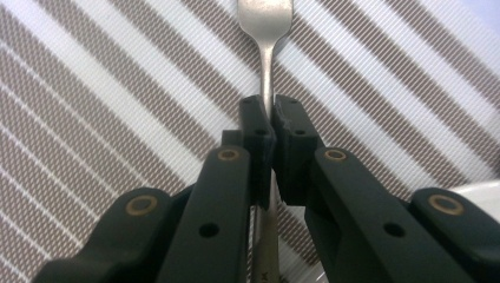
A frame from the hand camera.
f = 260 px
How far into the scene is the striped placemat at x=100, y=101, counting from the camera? 10.9 centimetres
